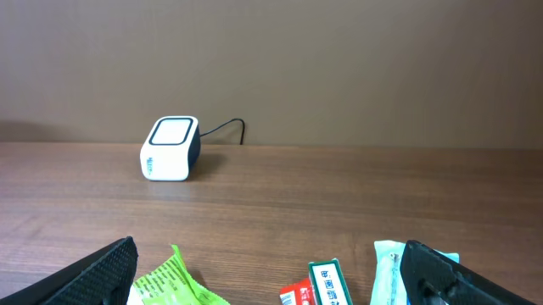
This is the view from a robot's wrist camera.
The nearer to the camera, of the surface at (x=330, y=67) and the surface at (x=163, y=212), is the surface at (x=163, y=212).
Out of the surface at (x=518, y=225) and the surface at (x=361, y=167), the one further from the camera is the surface at (x=361, y=167).
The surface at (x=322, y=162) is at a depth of 0.55 m.
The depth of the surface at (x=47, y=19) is 0.58 m.
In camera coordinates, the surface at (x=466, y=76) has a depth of 0.53 m.
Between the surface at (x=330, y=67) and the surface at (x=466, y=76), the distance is 0.26 m.
